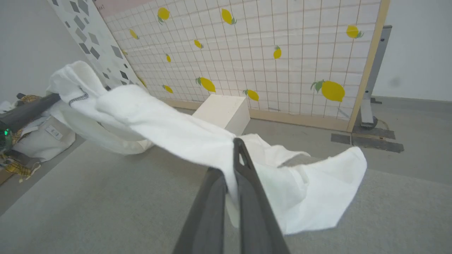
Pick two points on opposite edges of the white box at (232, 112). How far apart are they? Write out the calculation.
Real span ≈ 25.8 cm
Opposite edges: (205, 100), (249, 120)
Span in pixels = sqrt((249 - 205)^2 + (120 - 100)^2) = 48 px
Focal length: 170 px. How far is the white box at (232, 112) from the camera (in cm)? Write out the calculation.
Distance = focal length * real span / span in pixels = 170 * 25.8 / 48 = 91.4 cm
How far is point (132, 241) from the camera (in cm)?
25.6
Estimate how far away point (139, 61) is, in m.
1.083
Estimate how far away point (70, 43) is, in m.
1.412
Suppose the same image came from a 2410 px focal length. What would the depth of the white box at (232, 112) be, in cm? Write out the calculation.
Distance = focal length * real span / span in pixels = 2410 * 25.8 / 48 = 1295.4 cm
